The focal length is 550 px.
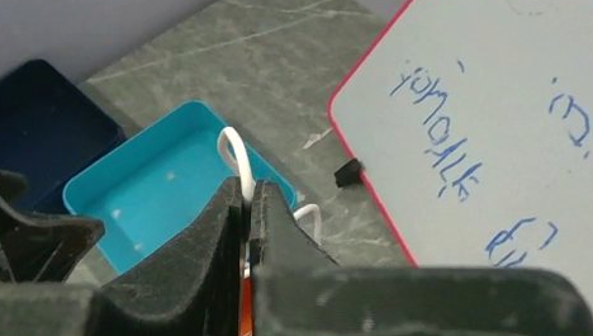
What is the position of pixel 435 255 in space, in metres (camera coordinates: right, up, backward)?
(0.127, -0.080, -0.521)

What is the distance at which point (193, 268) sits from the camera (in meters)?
0.086

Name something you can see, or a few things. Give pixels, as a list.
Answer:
- white cable (238, 148)

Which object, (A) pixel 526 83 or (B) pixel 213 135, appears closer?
(A) pixel 526 83

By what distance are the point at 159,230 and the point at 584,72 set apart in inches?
17.02

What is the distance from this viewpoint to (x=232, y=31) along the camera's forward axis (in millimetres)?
753

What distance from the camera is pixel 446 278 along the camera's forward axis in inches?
1.37

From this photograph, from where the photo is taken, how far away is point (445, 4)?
52.7 cm

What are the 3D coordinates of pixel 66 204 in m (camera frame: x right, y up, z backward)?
(-0.236, -0.037, -0.558)

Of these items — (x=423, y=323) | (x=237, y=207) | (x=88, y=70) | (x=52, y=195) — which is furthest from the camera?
(x=88, y=70)

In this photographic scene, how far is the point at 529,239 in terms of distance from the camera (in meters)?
0.455

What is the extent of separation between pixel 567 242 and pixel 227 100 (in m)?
0.414

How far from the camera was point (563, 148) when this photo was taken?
437 mm

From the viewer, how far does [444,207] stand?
1.696ft

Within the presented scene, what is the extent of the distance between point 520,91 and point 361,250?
22.3 cm

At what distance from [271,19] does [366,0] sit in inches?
5.40

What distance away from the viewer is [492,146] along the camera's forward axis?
483mm

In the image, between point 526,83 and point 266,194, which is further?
point 526,83
